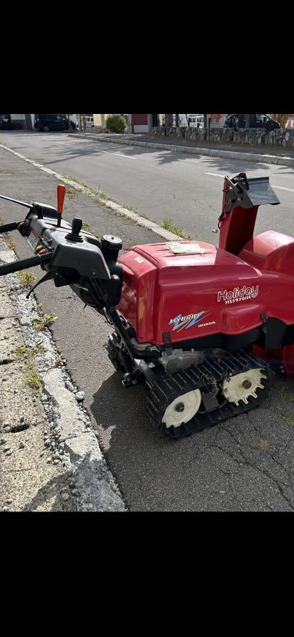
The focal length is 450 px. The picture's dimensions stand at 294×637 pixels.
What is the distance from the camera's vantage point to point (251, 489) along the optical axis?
7.97 ft

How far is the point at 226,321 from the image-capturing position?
263 cm

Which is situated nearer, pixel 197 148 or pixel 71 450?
pixel 71 450

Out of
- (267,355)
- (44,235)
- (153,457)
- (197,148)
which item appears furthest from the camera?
(197,148)

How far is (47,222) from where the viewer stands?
2.21m

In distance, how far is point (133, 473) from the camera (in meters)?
2.55

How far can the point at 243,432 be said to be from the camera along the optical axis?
285 cm

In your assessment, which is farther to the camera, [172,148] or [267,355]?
[172,148]

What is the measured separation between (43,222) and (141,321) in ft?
2.41

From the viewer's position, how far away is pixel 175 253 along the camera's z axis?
272 centimetres

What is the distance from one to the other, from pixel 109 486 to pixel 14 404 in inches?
41.7

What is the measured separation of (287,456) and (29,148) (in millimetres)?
21123

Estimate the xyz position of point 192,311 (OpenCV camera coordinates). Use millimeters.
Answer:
(256, -39, 2532)

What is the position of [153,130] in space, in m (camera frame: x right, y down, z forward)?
(0.39, -11.02, 26.21)

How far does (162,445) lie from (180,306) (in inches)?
35.1

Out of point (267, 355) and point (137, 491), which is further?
point (267, 355)

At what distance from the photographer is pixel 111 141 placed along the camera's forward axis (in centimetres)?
2493

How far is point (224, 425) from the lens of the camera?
2.91 metres

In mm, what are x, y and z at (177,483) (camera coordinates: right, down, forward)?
(169, 907, 2474)

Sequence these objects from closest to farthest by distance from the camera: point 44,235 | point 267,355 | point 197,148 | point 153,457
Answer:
point 44,235 → point 153,457 → point 267,355 → point 197,148

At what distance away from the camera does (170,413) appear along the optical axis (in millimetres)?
2744

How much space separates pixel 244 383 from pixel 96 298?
3.82 ft

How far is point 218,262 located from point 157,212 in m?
6.29
